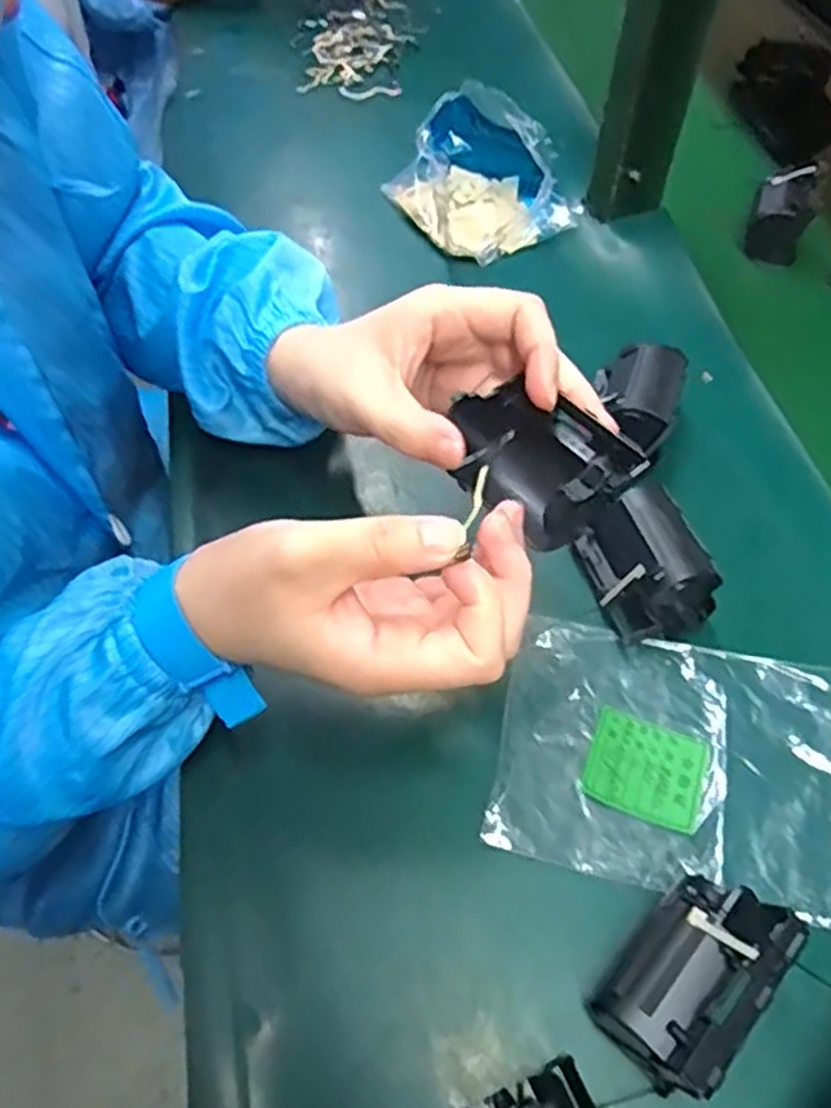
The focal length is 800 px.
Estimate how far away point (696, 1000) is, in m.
0.27
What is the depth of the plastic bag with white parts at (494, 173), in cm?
57.2
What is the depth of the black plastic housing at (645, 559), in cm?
39.6
